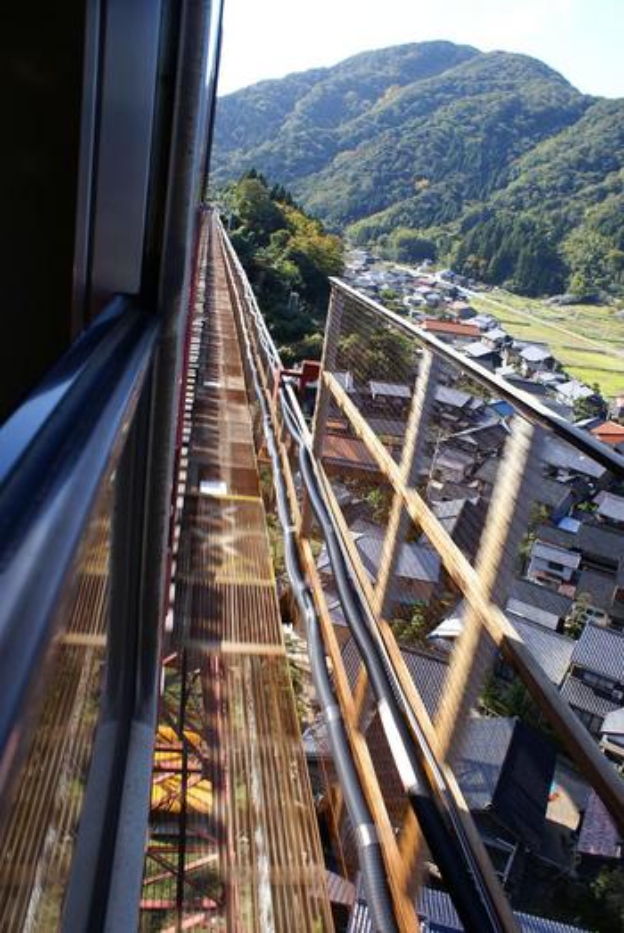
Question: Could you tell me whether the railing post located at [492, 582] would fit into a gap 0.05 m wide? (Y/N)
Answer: N.

